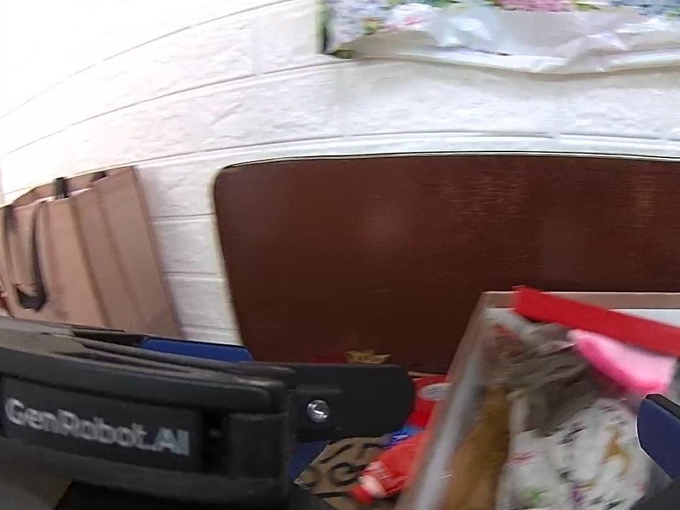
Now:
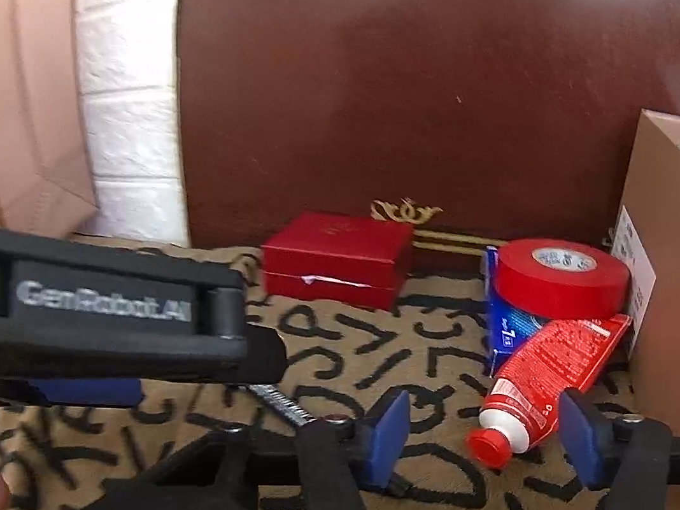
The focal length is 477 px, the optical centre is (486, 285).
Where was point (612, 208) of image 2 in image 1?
hidden
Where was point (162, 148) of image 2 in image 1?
[223, 312]
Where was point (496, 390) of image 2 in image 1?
[371, 466]
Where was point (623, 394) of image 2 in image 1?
hidden
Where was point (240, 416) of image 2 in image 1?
hidden
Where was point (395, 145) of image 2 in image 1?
[355, 317]
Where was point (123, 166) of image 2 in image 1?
[200, 320]
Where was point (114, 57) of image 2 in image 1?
[181, 251]
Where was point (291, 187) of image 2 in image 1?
[302, 341]
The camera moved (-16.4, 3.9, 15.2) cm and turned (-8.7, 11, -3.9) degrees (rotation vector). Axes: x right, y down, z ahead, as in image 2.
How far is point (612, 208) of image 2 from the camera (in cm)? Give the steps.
In image 1: hidden, so can't triangulate
Estimated depth ~ 30.0 cm
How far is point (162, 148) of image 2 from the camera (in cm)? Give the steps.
In image 1: (223, 312)
Lens distortion: too large to triangulate
Estimated depth ~ 29.7 cm
